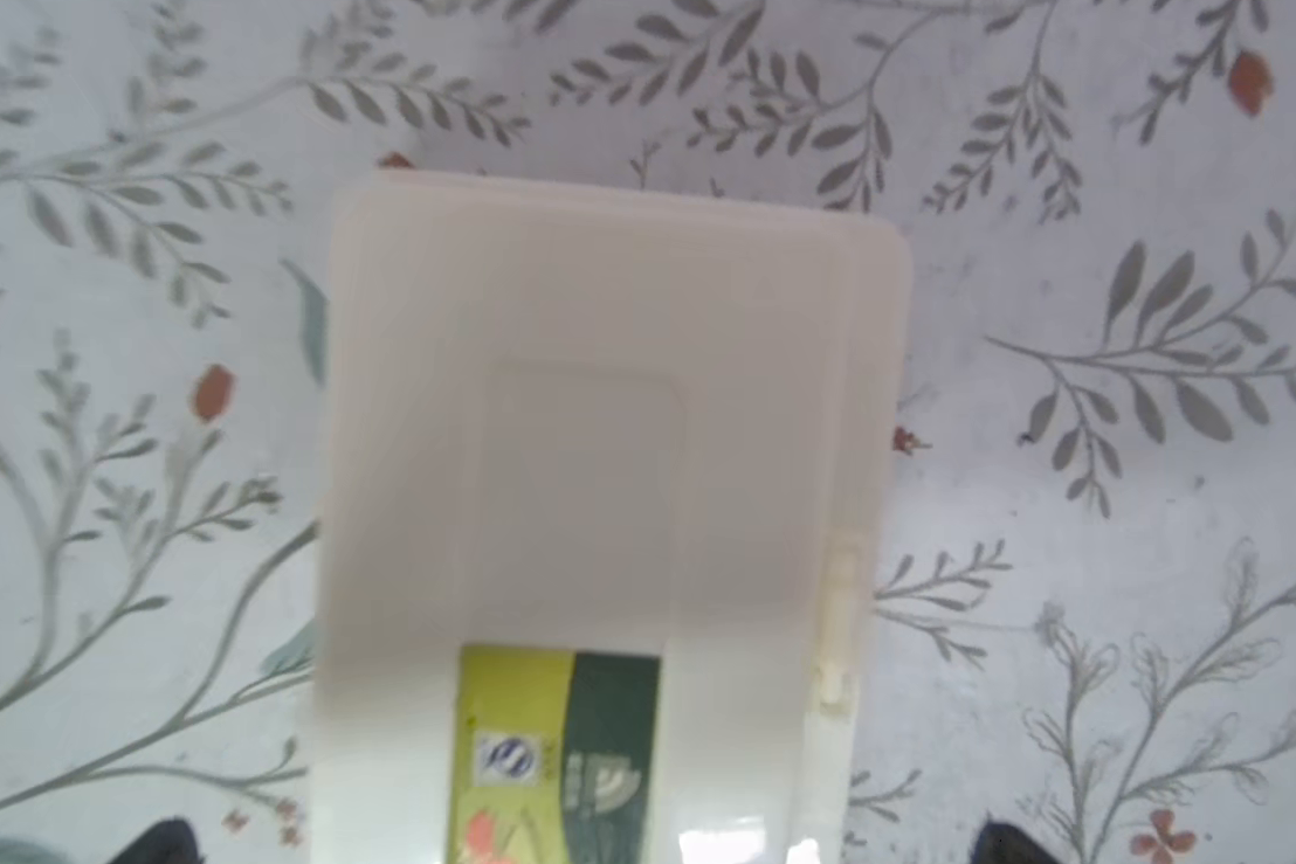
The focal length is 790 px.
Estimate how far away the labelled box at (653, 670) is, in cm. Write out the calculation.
Real size: about 8.4 cm
Edges: (316, 656), (859, 679)
Size in pixels = sqrt((859 - 316)^2 + (679 - 656)^2) = 543 px
Depth = focal length * real size / size in pixels = 790 * 8.4 / 543 = 12.2 cm
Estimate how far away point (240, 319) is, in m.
0.14
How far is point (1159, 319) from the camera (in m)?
0.15
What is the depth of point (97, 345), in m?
0.14
